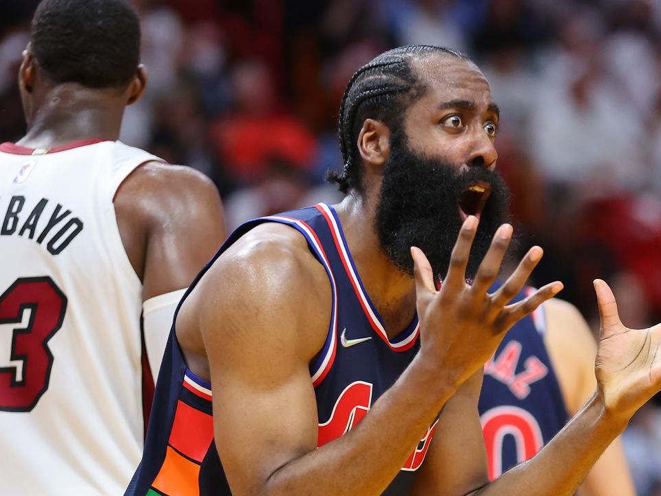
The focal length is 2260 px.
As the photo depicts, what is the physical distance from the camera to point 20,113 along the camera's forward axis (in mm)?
16315

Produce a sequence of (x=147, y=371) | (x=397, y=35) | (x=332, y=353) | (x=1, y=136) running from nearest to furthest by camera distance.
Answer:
(x=332, y=353)
(x=147, y=371)
(x=1, y=136)
(x=397, y=35)

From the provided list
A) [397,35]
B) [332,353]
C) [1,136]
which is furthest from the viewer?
[397,35]

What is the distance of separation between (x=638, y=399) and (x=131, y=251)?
1806 mm

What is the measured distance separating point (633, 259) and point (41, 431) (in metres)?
11.4

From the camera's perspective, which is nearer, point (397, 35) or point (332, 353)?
point (332, 353)

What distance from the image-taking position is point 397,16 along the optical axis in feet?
65.2

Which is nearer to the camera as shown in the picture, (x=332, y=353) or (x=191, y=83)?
(x=332, y=353)

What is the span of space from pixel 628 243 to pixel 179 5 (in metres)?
4.49

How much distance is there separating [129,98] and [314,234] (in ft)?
5.41

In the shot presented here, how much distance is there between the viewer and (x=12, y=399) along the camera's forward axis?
6439mm

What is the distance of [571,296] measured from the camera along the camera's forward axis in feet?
52.2

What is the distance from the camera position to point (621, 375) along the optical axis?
5487mm

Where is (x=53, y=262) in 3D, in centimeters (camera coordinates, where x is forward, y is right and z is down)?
(648, -79, 4)

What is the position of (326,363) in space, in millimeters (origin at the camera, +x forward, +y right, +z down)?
(5555, -11, 283)

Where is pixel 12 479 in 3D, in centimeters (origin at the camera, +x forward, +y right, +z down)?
(639, -90, 65)

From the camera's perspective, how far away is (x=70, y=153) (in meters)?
6.84

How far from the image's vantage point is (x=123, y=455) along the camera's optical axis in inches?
252

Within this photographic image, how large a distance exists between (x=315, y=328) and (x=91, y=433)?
3.69ft

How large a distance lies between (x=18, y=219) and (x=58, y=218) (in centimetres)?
13

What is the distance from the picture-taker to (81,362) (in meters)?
6.42

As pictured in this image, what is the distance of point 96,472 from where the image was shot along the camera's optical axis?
6.36 meters
